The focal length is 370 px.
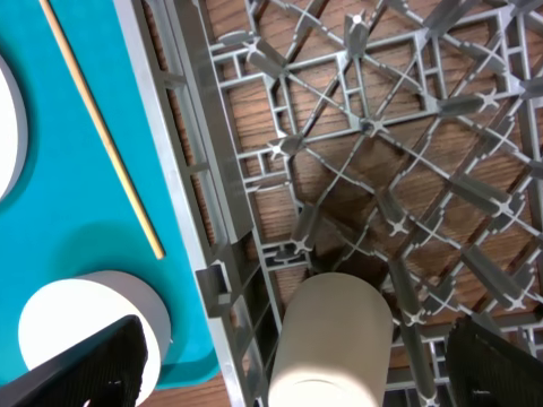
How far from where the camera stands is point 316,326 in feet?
0.672

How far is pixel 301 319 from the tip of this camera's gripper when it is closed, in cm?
12.7

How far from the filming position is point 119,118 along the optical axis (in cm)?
30.0

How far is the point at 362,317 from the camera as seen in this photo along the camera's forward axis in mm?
214

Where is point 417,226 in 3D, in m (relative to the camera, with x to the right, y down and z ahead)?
(0.106, 0.017, 0.259)

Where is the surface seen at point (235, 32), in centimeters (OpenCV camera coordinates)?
(-2.3, -11.4, 24.6)

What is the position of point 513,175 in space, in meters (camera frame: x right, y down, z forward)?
(0.170, -0.020, 0.247)

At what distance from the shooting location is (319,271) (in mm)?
281

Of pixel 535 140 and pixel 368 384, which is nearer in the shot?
pixel 368 384

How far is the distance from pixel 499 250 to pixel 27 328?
1.216ft

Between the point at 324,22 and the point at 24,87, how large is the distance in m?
0.250

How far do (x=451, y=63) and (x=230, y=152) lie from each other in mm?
163

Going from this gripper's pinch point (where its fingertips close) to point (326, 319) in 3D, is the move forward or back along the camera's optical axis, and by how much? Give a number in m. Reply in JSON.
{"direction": "forward", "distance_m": 0.113}

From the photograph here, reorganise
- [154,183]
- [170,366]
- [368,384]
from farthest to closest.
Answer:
[170,366]
[154,183]
[368,384]

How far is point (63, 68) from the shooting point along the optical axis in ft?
0.992

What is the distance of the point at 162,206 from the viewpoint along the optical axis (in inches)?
12.15

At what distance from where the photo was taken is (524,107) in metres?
0.229

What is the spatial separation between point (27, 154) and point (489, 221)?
37.5 centimetres

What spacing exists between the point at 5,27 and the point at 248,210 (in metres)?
0.248

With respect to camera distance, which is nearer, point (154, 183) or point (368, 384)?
point (368, 384)

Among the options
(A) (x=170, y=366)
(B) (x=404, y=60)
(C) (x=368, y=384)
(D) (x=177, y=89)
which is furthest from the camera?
(A) (x=170, y=366)

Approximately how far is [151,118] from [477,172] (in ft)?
0.716

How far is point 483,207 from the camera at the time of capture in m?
0.186

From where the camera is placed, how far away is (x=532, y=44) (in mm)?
227

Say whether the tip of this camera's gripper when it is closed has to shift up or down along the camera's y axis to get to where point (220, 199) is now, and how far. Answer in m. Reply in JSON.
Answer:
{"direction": "up", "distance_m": 0.037}

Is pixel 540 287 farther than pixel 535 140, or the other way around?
pixel 540 287

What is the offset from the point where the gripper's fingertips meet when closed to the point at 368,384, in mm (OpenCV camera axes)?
(42, 55, 83)
